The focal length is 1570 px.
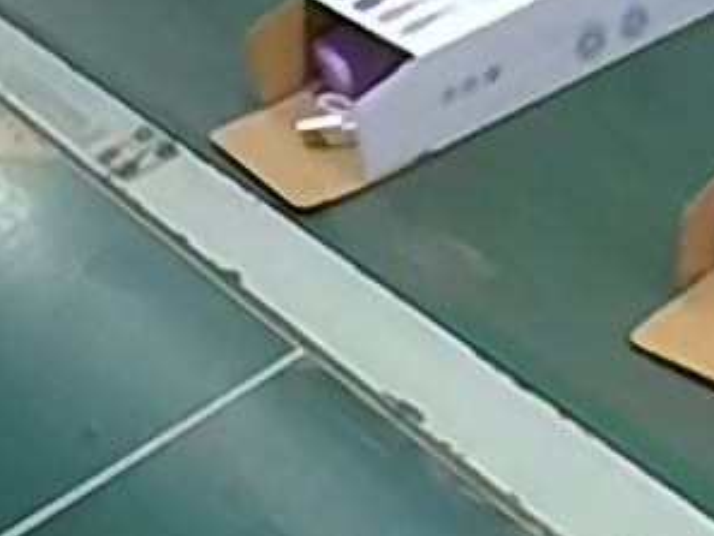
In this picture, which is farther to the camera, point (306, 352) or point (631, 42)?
point (631, 42)

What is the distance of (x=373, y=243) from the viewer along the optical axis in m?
0.640

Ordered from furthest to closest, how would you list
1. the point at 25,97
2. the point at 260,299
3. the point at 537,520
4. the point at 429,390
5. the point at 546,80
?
the point at 25,97
the point at 546,80
the point at 260,299
the point at 429,390
the point at 537,520

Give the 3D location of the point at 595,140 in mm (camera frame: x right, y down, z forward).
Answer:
(101, -54, 666)

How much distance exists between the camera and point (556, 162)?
2.165 ft

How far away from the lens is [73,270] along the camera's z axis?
0.674m

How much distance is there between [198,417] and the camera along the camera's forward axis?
583mm

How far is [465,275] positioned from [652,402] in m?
0.104

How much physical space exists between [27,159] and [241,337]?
190mm

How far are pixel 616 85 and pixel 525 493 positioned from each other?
0.795 feet

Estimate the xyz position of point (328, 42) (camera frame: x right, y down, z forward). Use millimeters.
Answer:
(-13, -102, 721)

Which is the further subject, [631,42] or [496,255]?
[631,42]

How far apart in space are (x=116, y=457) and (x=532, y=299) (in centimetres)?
16.7

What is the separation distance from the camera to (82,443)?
58.4 centimetres

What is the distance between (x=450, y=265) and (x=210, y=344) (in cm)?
9.9

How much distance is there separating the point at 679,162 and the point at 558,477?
178 millimetres

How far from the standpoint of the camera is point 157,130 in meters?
0.732

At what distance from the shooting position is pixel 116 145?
0.731m

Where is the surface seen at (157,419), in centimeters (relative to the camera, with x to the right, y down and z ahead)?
(-7.4, 5.7, 58.5)

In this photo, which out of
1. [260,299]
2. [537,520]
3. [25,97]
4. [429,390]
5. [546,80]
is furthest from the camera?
[25,97]

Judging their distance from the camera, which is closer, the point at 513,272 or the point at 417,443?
the point at 417,443

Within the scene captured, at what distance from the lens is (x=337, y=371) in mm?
583

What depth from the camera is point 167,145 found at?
725 mm
